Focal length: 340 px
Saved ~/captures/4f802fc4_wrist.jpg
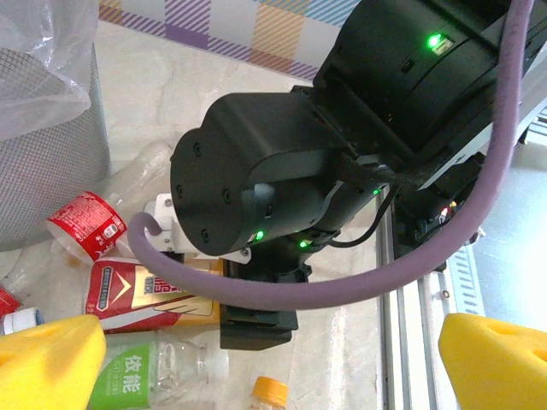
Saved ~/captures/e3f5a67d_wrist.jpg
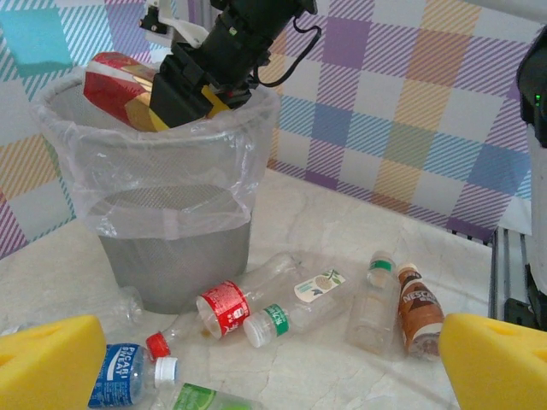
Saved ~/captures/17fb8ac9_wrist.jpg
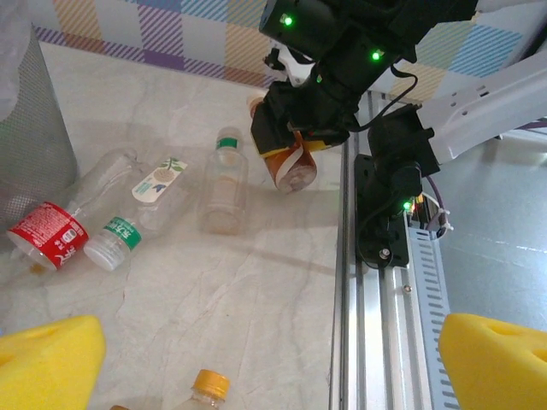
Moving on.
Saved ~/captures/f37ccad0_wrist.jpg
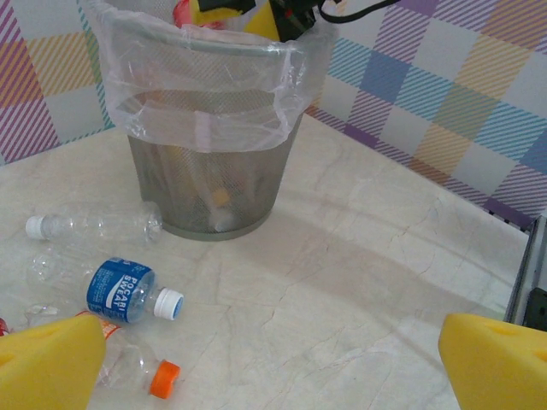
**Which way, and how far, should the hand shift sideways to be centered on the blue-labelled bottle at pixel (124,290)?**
left: 148 mm

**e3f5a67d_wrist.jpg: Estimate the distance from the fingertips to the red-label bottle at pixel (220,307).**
347 mm

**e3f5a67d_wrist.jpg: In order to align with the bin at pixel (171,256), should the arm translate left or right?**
left

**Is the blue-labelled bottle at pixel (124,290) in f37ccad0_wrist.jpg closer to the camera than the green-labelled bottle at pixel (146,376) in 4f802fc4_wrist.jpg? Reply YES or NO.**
NO

